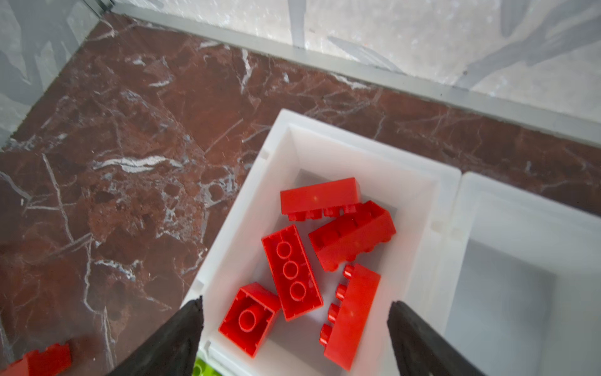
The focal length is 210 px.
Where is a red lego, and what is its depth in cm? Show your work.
Location: (299, 295)
Opposite edges: (273, 279), (310, 266)
Span in pixels = sqrt((310 - 273)**2 + (279 - 266)**2) = 39 px
Real span ~ 3.1 cm
Distance from the camera = focal length * real span / span in pixels = 210 * 3.1 / 39 = 16.7 cm
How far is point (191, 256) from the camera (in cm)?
21.7
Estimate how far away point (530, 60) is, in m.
0.193
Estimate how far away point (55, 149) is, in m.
0.287
